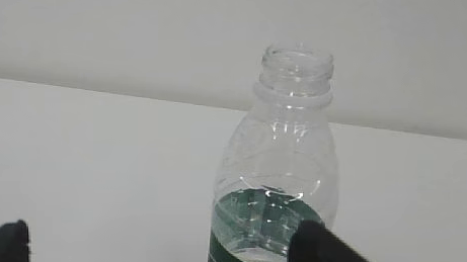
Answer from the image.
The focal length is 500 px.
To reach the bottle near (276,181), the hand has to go right.
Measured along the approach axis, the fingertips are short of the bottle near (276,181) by 0.089m.
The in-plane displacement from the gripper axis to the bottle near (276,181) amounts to 0.054m right and 0.036m down.
